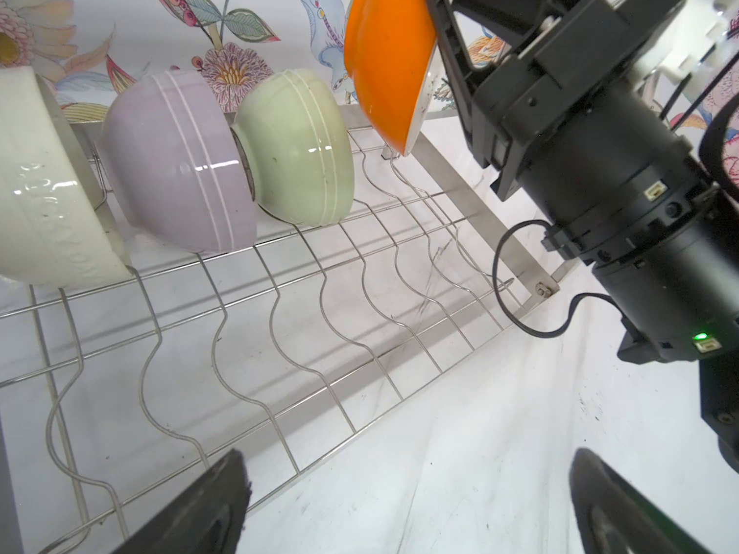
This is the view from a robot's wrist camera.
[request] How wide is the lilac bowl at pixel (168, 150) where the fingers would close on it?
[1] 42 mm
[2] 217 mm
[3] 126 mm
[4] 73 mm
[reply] [4]
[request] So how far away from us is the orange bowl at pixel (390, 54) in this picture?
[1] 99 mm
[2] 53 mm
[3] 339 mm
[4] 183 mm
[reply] [4]
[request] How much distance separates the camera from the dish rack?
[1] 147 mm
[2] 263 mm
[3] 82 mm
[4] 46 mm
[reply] [2]
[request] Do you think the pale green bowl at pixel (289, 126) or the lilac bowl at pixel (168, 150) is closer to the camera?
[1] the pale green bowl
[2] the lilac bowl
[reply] [2]
